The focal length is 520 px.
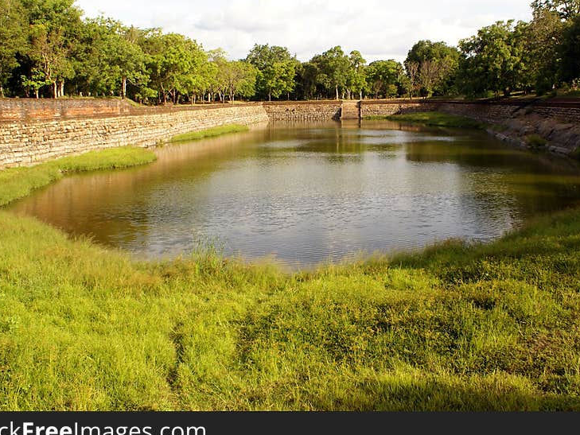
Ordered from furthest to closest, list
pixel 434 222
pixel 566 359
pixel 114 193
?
pixel 114 193, pixel 434 222, pixel 566 359

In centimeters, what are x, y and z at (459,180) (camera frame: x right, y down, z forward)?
(819, -177, 2497)

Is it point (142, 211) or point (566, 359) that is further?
point (142, 211)

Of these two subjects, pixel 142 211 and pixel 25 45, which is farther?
pixel 25 45

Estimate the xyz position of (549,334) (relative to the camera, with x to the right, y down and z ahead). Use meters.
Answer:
(3.45, 1.56, 6.89)

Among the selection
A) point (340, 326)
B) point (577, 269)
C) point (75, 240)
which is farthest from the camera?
point (75, 240)

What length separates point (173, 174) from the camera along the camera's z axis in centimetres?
2773

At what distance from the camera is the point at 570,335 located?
675 cm

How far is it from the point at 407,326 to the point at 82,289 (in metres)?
5.71

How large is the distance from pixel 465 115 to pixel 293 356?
65747 millimetres

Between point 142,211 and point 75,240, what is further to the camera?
point 142,211

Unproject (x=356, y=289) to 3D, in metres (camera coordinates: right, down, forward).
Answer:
(1.18, 1.27, 9.24)

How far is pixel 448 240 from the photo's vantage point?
511 inches

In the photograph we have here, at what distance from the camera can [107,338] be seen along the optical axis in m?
7.25

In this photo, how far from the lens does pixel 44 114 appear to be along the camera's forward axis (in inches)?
1123

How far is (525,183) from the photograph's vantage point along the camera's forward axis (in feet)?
77.7

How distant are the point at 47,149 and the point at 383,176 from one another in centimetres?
1807

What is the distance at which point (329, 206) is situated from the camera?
19776 mm

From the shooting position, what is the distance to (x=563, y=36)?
4426cm

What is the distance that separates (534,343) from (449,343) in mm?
1064

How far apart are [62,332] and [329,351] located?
3695mm

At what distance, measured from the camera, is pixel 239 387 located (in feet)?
20.0

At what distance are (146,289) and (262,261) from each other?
353cm
